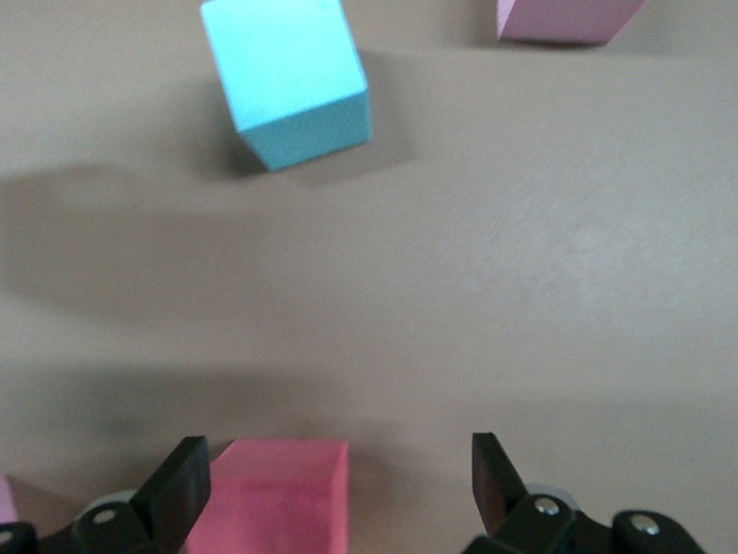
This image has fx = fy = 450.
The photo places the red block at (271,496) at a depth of 17.7cm.
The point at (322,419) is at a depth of 23.8cm.
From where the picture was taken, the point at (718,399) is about 23.3cm away.
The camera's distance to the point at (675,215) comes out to 24.2cm.
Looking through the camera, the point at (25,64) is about 25.8cm away.
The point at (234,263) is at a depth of 24.6cm.
